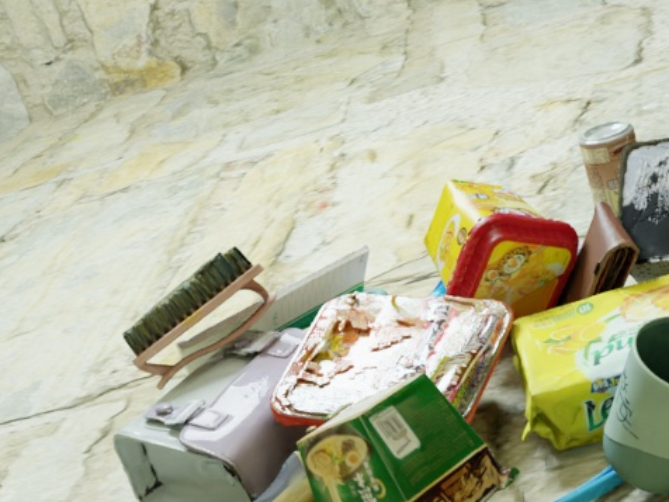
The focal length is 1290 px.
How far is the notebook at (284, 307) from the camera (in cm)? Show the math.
Opposite edges: (181, 355), (366, 261)
Real span across the view ≈ 21.0 cm
Apparent span = √((366 − 181)² + (355 − 261)²) = 208 px
Distance = focal length × real span ÷ apparent span = 1290 × 21.0 ÷ 208 = 130.2 cm
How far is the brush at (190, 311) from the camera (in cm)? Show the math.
Opposite edges: (139, 369), (261, 266)
Real span across the view ≈ 14.8 cm
Apparent span = √((261 − 139)² + (369 − 266)²) = 160 px
Distance = focal length × real span ÷ apparent span = 1290 × 14.8 ÷ 160 = 119.3 cm
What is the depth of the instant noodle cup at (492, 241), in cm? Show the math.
Opposite edges: (428, 226), (568, 279)
Real span across the view ≈ 13.9 cm
Apparent span = √((568 − 428)² + (279 − 226)²) = 150 px
Distance = focal length × real span ÷ apparent span = 1290 × 13.9 ÷ 150 = 119.5 cm
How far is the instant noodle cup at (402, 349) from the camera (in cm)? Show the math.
Opposite edges: (290, 358), (499, 358)
Real span across the view ≈ 17.9 cm
Apparent span = 499 − 290 = 209 px
Distance = focal length × real span ÷ apparent span = 1290 × 17.9 ÷ 209 = 110.5 cm
